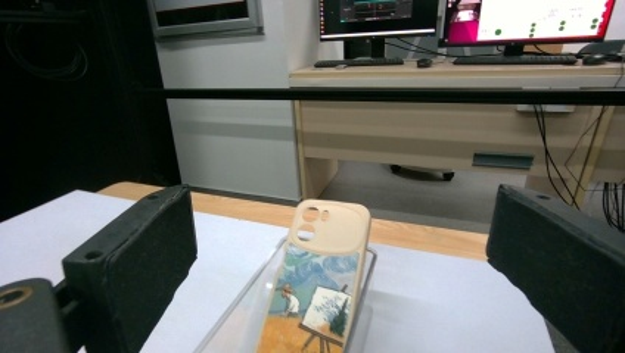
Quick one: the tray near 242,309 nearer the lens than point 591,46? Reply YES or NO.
YES
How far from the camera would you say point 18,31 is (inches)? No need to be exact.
Around 48 in.
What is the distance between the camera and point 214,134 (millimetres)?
Around 1774 mm.
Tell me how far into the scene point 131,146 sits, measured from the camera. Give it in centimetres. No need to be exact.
156 cm from the camera.
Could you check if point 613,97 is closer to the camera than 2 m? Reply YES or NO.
YES
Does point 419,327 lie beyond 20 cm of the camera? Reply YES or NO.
YES
